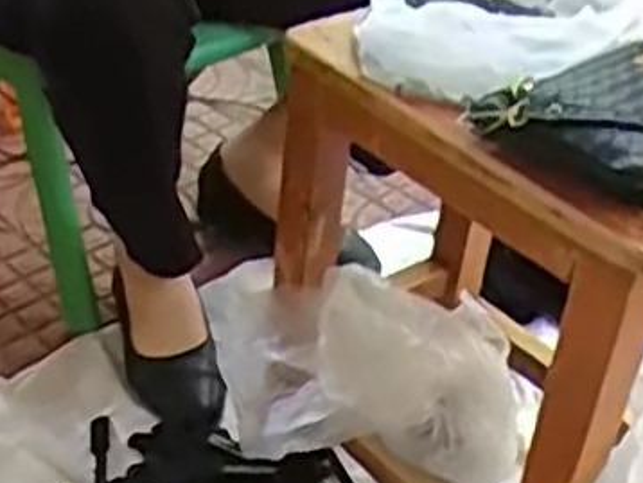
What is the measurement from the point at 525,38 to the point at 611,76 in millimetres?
70

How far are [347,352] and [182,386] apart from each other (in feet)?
0.936

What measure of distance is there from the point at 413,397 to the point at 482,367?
0.177ft

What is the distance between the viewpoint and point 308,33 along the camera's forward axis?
0.769 meters

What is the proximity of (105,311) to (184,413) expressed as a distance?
20.3 centimetres

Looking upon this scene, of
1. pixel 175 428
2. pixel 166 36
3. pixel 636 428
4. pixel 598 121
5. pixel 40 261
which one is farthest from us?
pixel 40 261

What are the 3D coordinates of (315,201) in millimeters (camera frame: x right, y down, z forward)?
(-5, -28, 828)

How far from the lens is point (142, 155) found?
901mm

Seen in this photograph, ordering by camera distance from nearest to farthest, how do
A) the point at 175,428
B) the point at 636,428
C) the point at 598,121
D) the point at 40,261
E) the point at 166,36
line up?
the point at 598,121 → the point at 636,428 → the point at 166,36 → the point at 175,428 → the point at 40,261

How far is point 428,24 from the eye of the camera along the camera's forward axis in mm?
692

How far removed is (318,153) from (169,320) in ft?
0.917

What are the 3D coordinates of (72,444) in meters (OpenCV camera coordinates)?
(-0.216, 0.176, 0.958)

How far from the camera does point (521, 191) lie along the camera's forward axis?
63.9 centimetres

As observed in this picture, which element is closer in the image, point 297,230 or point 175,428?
point 297,230

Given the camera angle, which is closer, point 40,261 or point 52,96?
point 52,96

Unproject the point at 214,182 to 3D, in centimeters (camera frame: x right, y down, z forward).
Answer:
(-11.7, -6.5, 123.7)

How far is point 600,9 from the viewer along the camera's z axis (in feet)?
2.447

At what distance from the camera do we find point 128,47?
2.700 ft

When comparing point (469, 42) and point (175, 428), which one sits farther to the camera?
point (175, 428)

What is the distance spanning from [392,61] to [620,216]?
0.590ft

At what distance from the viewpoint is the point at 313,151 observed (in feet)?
2.649

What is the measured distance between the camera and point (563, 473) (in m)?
0.702

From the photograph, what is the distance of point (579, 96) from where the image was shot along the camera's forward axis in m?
0.639
